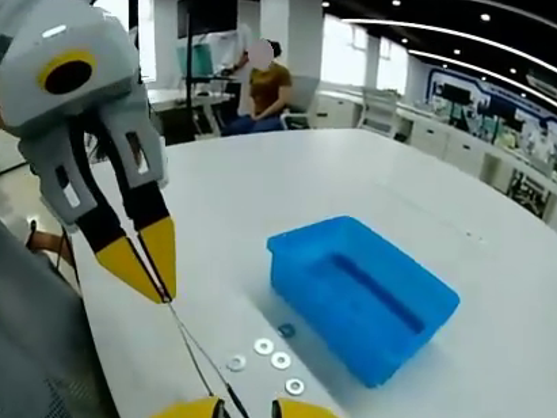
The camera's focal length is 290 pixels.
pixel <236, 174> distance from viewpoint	56 cm.
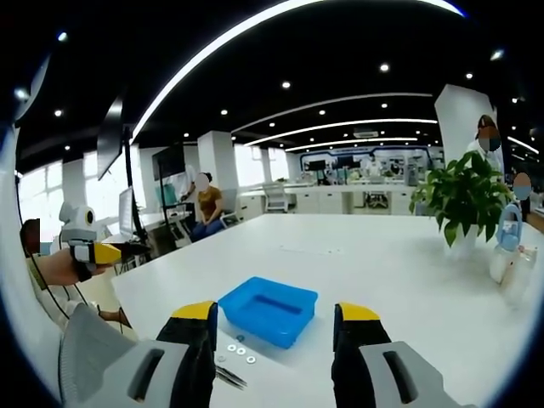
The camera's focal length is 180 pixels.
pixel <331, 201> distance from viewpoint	265 cm.
